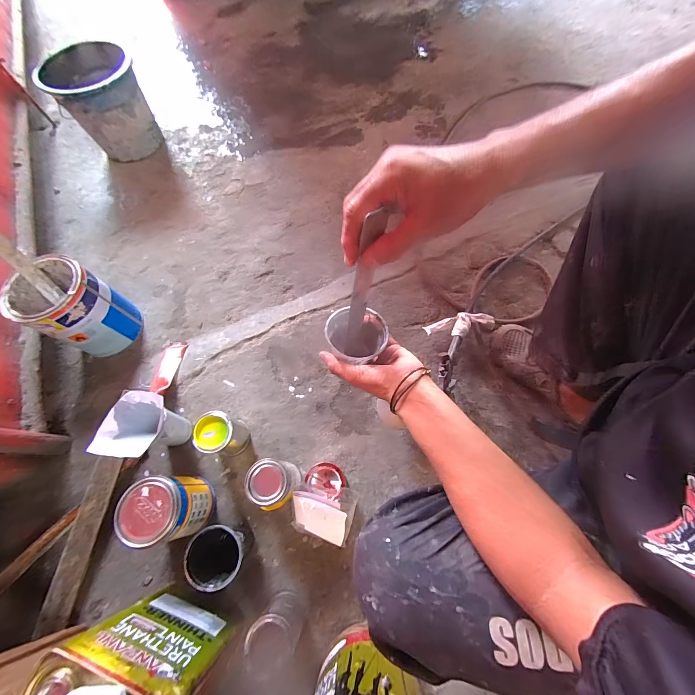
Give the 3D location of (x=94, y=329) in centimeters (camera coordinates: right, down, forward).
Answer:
(-58.4, -4.1, 72.1)

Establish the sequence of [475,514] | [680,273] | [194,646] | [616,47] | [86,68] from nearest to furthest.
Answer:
1. [475,514]
2. [680,273]
3. [194,646]
4. [86,68]
5. [616,47]

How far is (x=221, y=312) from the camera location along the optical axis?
85.4 centimetres

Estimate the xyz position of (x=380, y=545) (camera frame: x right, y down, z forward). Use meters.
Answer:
(0.033, 0.201, 0.317)

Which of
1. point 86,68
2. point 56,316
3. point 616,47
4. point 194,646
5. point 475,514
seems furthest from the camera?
point 616,47

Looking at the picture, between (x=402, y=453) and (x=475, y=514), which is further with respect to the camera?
(x=402, y=453)

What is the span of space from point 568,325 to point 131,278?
3.554ft

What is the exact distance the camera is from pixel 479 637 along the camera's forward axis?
0.270 m

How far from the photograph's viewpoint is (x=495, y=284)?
79.1 cm

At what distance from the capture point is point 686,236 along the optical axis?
0.326 meters

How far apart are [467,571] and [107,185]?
141.9 cm

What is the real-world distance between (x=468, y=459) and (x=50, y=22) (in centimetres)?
258.6

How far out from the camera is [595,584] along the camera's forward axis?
8.73 inches

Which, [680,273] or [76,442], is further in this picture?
[76,442]

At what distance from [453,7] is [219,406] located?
1.952m

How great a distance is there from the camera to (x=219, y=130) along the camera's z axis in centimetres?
114.6

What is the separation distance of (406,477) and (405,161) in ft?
1.861

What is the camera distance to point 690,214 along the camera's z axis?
1.038ft

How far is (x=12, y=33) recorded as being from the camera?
1224mm

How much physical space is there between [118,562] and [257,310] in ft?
1.964

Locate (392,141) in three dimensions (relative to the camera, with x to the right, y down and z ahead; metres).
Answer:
(0.155, -0.712, 1.081)

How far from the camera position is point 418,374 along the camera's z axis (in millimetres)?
400
